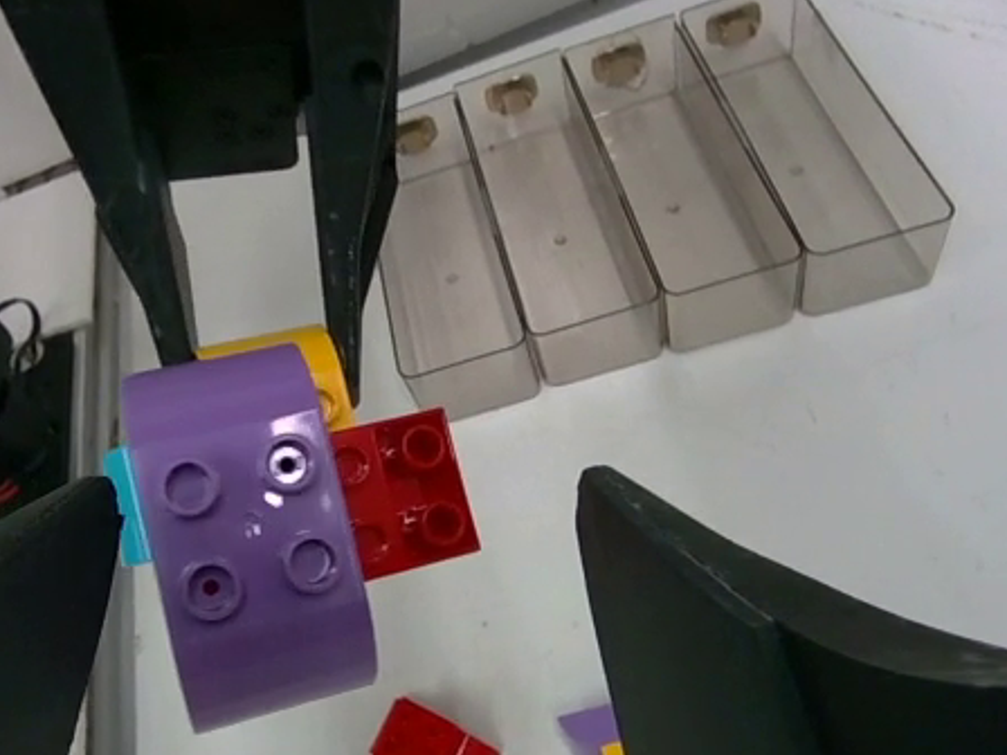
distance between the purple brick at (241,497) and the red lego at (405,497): 50 mm
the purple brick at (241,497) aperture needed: 32 mm
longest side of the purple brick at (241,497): 59 mm
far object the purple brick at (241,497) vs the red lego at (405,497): the red lego
